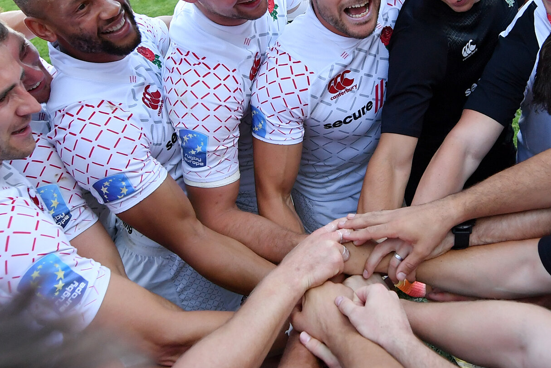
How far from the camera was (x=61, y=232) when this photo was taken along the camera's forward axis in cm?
237

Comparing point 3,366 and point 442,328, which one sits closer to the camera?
point 3,366

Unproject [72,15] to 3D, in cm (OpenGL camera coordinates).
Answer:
(-94, 78, -310)

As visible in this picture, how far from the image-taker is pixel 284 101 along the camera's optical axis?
3.13 meters

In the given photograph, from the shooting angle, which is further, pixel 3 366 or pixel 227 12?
pixel 227 12

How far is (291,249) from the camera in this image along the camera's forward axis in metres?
2.99

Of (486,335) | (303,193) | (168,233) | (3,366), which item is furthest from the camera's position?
(303,193)

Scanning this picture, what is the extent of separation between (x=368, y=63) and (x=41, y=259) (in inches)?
74.3

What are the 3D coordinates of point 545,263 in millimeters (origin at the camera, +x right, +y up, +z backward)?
(1067, -311, -2478)

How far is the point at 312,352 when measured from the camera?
239cm

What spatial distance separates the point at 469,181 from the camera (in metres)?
3.57

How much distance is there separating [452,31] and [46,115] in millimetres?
2019

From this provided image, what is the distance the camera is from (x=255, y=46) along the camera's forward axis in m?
3.48

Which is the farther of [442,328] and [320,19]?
[320,19]

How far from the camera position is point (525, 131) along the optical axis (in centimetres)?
352

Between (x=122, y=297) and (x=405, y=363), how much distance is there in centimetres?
103

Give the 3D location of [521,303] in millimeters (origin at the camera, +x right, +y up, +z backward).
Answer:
(901, -438, -2297)

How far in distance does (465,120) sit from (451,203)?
1.67 ft

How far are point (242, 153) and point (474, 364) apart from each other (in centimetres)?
165

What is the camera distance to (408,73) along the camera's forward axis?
315 cm

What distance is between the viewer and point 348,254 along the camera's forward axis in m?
2.81

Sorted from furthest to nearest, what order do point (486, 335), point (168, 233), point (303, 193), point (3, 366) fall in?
1. point (303, 193)
2. point (168, 233)
3. point (486, 335)
4. point (3, 366)

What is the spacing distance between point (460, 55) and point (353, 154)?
0.74 meters
